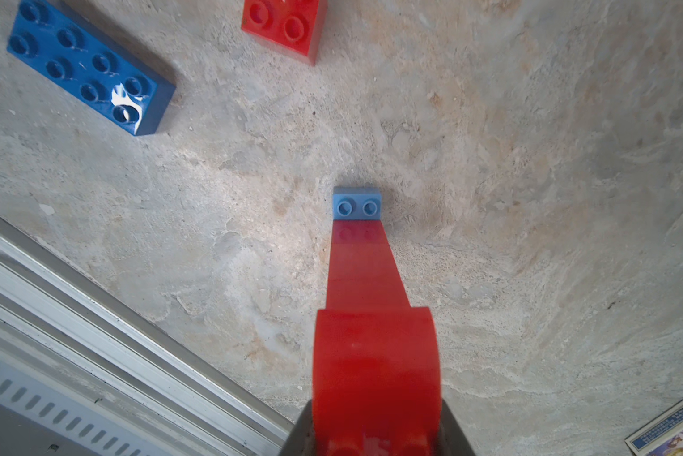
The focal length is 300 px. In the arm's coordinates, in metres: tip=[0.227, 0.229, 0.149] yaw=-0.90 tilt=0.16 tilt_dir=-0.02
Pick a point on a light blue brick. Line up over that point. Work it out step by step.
Light blue brick: at (357, 205)
Where the gripper would land: (358, 244)
Offset right in the picture ~ -0.001 m
Offset up in the picture ~ 0.033 m
Picture right, in the arm's axes = (cos(yaw), sin(yaw)) = (cos(-0.90), sin(-0.90)) = (0.622, -0.783)
Picture up, in the arm's axes = (-sin(yaw), cos(yaw)) = (0.783, 0.622)
Move = offset right * picture right + offset up * picture up = -0.001 * (0.622, -0.783) + 0.033 * (0.783, 0.622) = (0.025, 0.021) m
Goal = tip + move = (0.227, 0.229) + (0.025, 0.021) = (0.252, 0.250) m
Distance to move = sqrt(0.025**2 + 0.021**2) = 0.033 m
Lined up before moving (within 0.02 m)? 0.033 >= 0.02, so no
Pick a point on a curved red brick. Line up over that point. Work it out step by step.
Curved red brick: at (375, 361)
Where the gripper would land: (358, 244)
Offset right in the picture ~ -0.002 m
Offset up in the picture ~ 0.028 m, after correcting for the viewing angle (in raw pixels, the point is below the landing spot)
Picture right, in the arm's axes = (cos(yaw), sin(yaw)) = (cos(-0.90), sin(-0.90)) = (0.622, -0.783)
Picture up, in the arm's axes = (-sin(yaw), cos(yaw)) = (0.783, 0.622)
Move = offset right * picture right + offset up * picture up = -0.002 * (0.622, -0.783) + 0.028 * (0.783, 0.622) = (0.021, 0.019) m
Goal = tip + move = (0.227, 0.229) + (0.021, 0.019) = (0.248, 0.248) m
Distance to move = sqrt(0.021**2 + 0.019**2) = 0.028 m
Lined up before moving (within 0.02 m)? 0.028 >= 0.02, so no
